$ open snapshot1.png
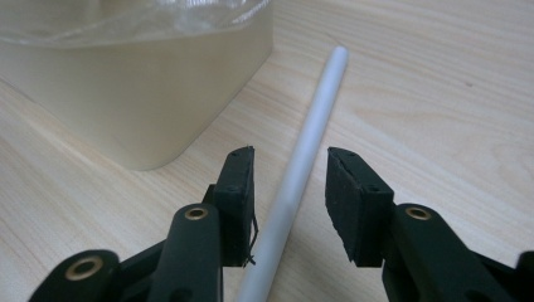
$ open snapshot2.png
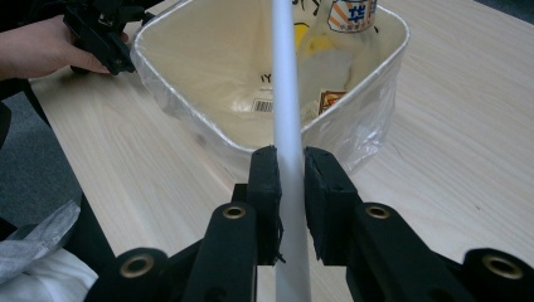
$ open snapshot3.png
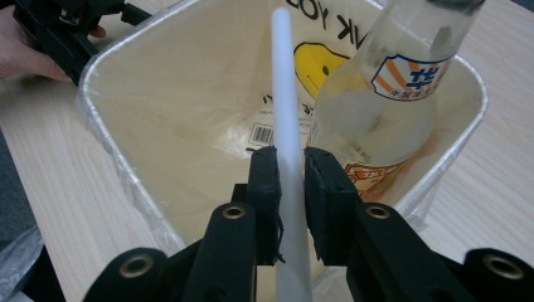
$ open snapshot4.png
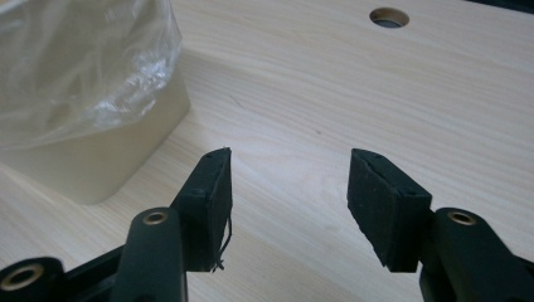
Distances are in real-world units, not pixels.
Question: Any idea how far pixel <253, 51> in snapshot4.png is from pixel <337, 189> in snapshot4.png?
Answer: roughly 7.7in

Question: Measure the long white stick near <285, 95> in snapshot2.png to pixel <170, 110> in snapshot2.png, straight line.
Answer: roughly 3.7in

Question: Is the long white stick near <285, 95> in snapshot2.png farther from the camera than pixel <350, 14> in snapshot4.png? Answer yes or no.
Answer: no

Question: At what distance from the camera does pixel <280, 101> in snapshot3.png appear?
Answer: roughly 5.1in

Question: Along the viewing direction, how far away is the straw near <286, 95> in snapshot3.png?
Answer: roughly 5.2in

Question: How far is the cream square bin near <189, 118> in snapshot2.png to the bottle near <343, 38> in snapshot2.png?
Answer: roughly 4.4in

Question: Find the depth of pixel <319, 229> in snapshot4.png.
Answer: roughly 8.0in

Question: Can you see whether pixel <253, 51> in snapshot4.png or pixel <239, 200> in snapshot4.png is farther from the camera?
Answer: pixel <253, 51> in snapshot4.png

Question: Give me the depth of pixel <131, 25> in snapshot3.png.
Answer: roughly 14.4in

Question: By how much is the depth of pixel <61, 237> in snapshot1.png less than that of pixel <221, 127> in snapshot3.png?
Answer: 5.0in

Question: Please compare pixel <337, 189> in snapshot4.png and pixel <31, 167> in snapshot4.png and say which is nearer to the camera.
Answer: pixel <31, 167> in snapshot4.png

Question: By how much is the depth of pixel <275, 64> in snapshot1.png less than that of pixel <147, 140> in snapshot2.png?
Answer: 5.7in

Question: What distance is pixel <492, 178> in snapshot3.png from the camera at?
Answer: roughly 10.0in

